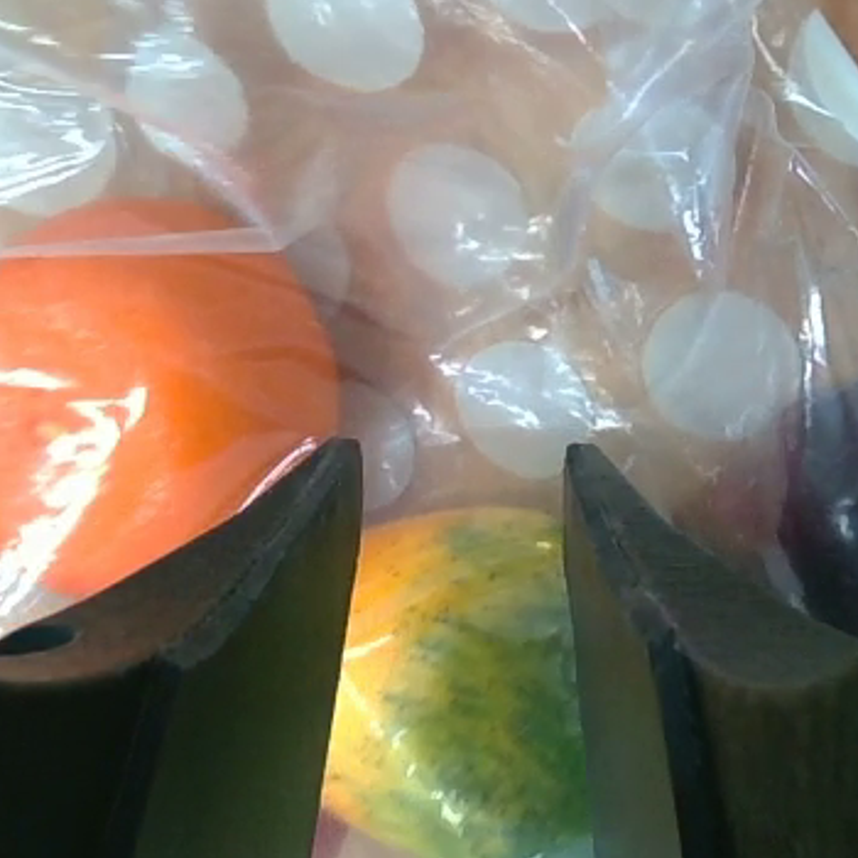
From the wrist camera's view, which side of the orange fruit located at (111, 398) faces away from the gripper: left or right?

left

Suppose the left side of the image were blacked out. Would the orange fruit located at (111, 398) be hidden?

yes

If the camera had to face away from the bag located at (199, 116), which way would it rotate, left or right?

right

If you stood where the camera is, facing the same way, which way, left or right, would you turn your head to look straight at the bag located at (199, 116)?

left

